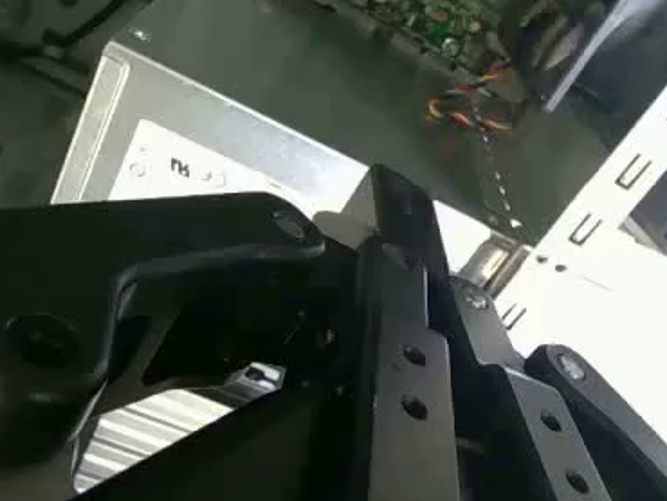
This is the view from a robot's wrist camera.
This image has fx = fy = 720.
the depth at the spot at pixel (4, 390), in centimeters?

6.5 centimeters from the camera.

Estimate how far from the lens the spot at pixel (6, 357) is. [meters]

0.068 meters, roughly.

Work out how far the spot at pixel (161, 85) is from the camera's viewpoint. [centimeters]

Around 20.8 centimeters.

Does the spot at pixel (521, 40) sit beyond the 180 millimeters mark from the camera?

yes

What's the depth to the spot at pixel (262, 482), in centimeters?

Roughly 7.3 centimeters from the viewpoint.

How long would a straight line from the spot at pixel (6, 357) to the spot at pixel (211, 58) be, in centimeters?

About 17.3 centimeters apart.

